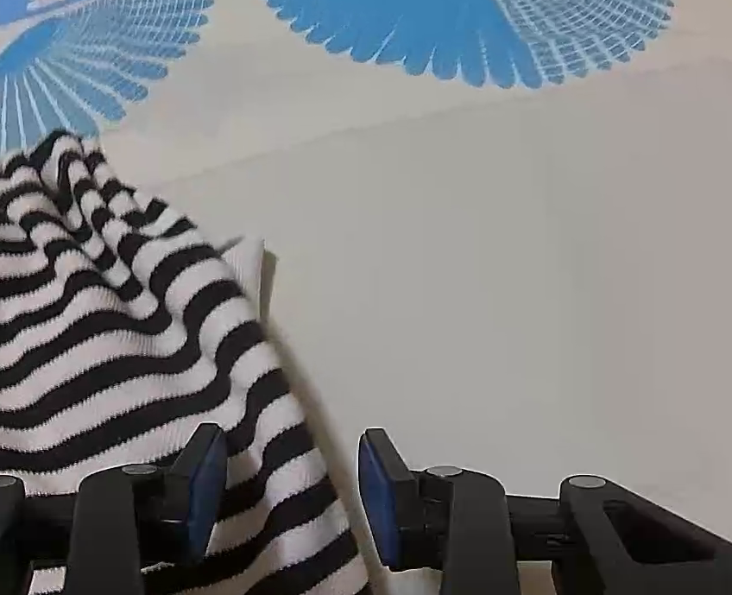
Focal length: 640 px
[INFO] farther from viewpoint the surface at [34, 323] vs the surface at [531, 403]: surface at [531, 403]
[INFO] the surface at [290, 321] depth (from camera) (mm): 233
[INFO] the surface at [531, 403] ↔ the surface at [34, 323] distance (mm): 164
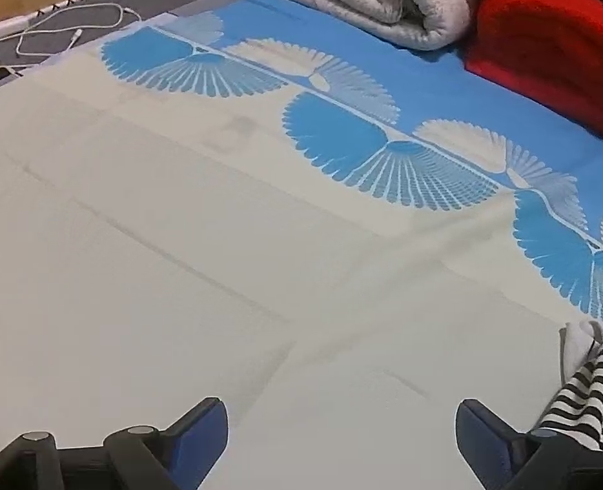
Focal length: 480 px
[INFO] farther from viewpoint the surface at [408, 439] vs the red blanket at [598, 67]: red blanket at [598, 67]
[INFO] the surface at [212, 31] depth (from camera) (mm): 698
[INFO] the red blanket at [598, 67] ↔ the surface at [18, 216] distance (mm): 925
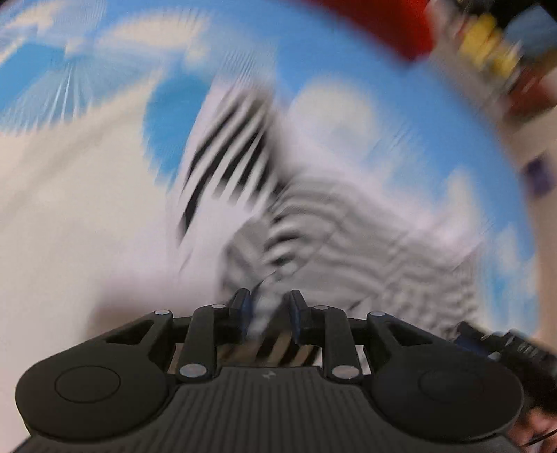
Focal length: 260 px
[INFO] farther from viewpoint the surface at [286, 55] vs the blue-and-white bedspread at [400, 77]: blue-and-white bedspread at [400, 77]
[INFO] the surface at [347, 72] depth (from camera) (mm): 362
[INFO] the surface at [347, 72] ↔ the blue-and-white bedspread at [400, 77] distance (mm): 209
